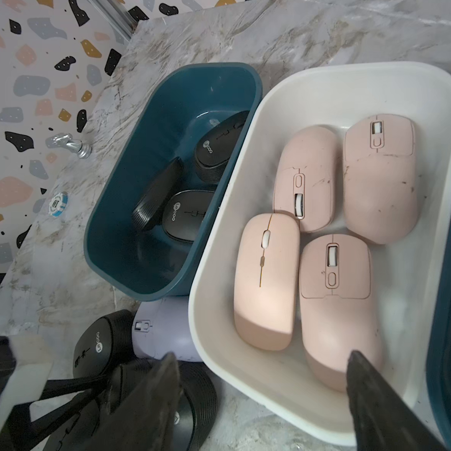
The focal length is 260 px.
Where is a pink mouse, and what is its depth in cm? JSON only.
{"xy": [336, 293], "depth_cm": 18.7}
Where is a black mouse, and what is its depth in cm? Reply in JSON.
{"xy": [213, 148], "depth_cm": 29.4}
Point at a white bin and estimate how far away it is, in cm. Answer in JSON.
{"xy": [331, 97], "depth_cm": 24.2}
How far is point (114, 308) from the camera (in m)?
0.326
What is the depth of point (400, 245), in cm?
21.1
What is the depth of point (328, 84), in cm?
23.2
